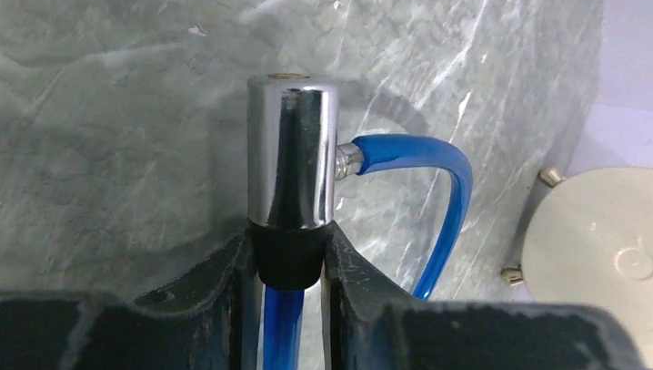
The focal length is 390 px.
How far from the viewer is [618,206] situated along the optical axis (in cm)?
48.8

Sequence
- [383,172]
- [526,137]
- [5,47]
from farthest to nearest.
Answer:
[526,137], [383,172], [5,47]

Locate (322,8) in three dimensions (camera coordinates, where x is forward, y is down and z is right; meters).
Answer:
(0.144, -0.065, -0.002)

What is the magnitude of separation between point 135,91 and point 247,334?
0.226ft

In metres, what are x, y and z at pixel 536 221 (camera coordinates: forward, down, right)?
(0.538, 0.049, 0.282)

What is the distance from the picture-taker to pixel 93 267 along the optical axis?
4.23 inches

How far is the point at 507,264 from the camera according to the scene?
57.9 cm

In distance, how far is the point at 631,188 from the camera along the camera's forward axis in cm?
48.2

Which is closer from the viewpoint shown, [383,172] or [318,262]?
[318,262]

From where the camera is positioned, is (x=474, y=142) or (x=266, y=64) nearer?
(x=266, y=64)

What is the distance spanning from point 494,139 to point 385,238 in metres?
0.17

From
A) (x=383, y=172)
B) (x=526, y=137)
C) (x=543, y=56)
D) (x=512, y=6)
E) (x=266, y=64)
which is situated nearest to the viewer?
(x=266, y=64)

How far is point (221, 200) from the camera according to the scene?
0.14 m

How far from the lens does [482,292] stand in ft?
1.68

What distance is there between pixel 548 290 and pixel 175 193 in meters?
0.54

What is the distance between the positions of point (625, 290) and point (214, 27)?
0.56 metres

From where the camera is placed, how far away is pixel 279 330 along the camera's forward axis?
0.412 ft

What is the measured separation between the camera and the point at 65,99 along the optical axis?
89 millimetres

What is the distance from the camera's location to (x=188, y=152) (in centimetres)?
12.0

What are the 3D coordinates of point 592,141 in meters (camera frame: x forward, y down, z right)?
(0.805, -0.087, 0.535)

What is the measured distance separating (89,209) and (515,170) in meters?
0.44

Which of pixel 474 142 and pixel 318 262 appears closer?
pixel 318 262
